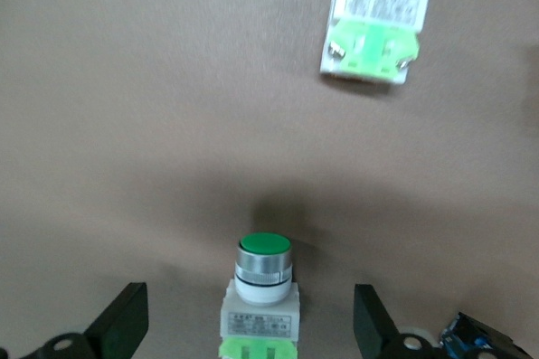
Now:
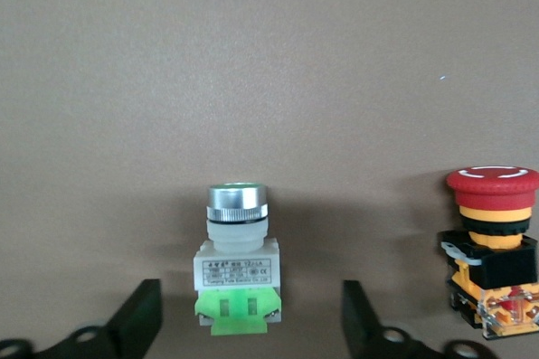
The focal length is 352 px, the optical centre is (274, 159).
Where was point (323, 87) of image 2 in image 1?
out of view
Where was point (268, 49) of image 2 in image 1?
out of view
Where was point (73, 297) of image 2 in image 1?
[186, 35]
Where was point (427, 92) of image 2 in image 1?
out of view
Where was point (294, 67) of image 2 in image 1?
out of view
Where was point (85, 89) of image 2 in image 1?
out of view
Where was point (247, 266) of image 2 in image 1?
[394, 2]
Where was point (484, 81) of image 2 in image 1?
out of view
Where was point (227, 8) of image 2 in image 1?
out of view
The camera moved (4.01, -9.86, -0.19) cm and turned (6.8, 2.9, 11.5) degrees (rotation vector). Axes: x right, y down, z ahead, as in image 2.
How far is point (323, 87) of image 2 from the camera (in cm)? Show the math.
In image 1: out of view, so can't triangulate
Depth ≈ 17.6 cm
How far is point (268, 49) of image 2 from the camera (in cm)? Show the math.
In image 1: out of view, so can't triangulate
Depth ≈ 17.4 cm
